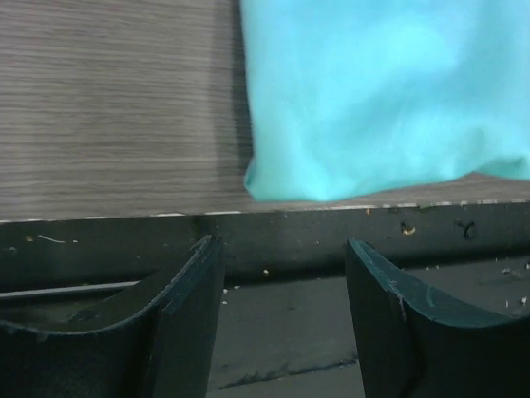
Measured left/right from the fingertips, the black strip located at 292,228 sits 4 mm right.
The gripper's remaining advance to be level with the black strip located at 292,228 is 49 mm.
